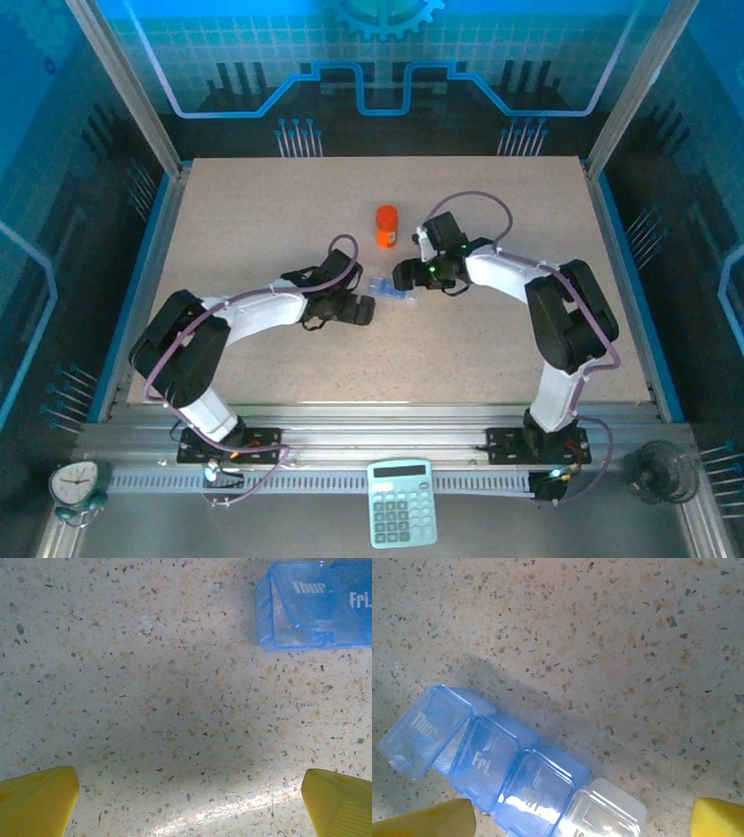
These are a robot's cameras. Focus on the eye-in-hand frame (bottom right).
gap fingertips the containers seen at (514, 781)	3.9 cm
